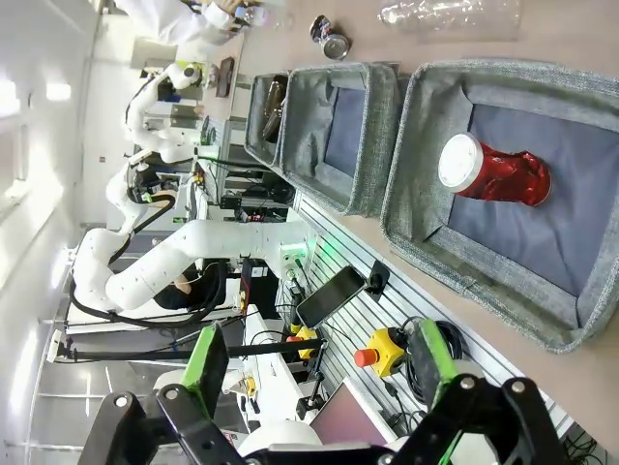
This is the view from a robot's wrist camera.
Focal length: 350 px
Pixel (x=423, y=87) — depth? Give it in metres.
roughly 0.378 metres
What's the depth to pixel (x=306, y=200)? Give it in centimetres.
roughly 113.2 centimetres
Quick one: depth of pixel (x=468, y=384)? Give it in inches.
roughly 3.8 inches
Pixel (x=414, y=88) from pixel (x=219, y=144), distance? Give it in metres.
roughly 2.124 metres
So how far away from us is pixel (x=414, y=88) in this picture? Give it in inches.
roughly 14.8 inches
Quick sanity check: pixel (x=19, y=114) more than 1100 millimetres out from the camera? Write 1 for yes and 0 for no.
1
